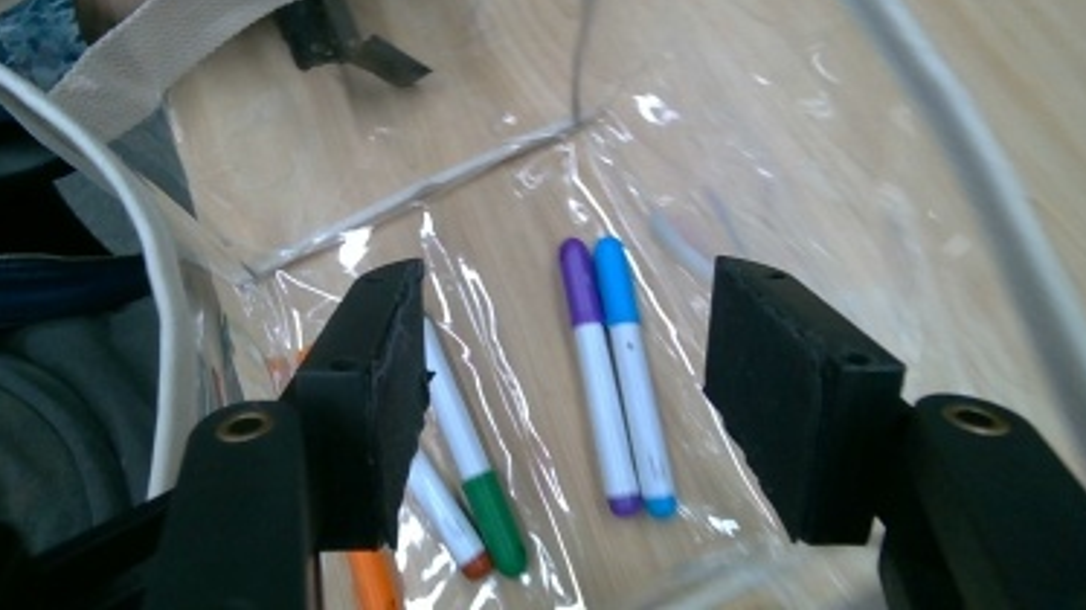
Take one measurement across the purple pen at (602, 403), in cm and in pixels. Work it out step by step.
Physical span ≈ 13.1 cm
Endpoints: (567, 243), (627, 516)
Apparent span = √((627 − 567)² + (516 − 243)²) = 280 px
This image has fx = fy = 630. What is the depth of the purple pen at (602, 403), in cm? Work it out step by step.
Distance = focal length × physical span / apparent span = 630 × 13.1 / 280 = 29.5 cm
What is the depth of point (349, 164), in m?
0.36
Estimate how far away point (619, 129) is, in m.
0.36
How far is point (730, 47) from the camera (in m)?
0.37
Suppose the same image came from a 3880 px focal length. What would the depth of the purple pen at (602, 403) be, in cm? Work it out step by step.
Distance = focal length × physical span / apparent span = 3880 × 13.1 / 280 = 181.5 cm
